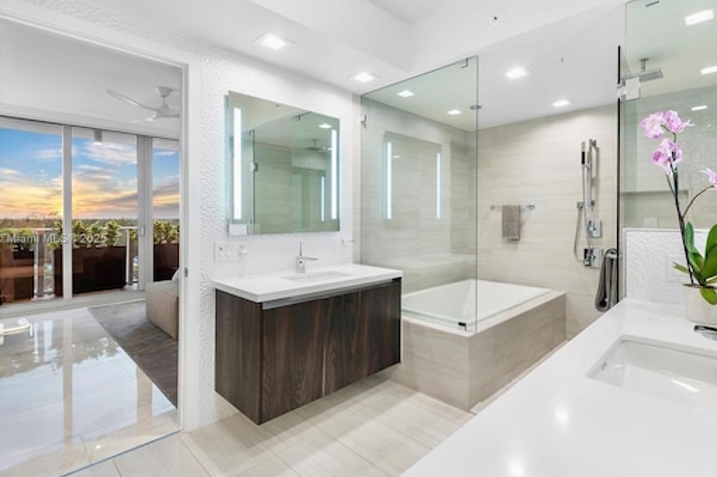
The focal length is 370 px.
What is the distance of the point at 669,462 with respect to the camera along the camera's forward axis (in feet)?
1.99

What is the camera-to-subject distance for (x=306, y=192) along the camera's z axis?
112 inches

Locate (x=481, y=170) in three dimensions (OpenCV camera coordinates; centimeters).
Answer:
(151, -83, 450)

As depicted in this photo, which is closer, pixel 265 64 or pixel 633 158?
pixel 633 158

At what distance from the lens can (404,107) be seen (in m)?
3.01

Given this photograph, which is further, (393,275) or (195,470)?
(393,275)

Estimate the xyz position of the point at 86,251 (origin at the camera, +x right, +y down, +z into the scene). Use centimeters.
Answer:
(-382, 18, 552)

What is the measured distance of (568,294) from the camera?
3730mm

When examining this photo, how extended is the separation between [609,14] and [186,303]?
2861 millimetres

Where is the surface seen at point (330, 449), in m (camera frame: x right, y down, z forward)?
(-0.15, 1.17, 2.09)

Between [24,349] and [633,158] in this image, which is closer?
[633,158]

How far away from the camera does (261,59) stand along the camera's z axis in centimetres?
255

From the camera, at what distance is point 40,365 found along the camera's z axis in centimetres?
328

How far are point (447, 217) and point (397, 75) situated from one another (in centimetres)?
113

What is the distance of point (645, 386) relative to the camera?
1.18m

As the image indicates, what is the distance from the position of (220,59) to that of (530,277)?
356 centimetres

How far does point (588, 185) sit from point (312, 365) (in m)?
3.14

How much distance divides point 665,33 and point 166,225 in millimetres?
6413

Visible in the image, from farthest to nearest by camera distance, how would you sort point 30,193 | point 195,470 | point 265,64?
1. point 30,193
2. point 265,64
3. point 195,470

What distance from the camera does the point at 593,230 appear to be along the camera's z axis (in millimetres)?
3556

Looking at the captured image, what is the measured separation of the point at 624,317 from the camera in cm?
151

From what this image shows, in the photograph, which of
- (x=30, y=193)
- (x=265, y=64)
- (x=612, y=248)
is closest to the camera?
(x=265, y=64)

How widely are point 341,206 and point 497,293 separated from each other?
2.06 meters
